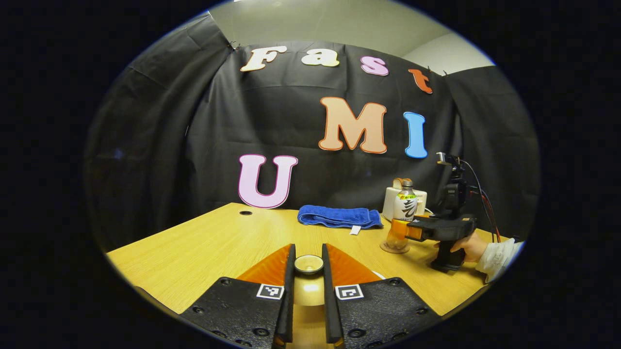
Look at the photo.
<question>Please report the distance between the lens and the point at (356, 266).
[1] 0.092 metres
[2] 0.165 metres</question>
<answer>[1] 0.092 metres</answer>
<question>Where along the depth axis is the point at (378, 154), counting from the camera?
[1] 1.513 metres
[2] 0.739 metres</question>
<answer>[2] 0.739 metres</answer>
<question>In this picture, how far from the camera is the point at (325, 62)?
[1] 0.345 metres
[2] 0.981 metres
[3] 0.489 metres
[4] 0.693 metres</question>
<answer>[4] 0.693 metres</answer>
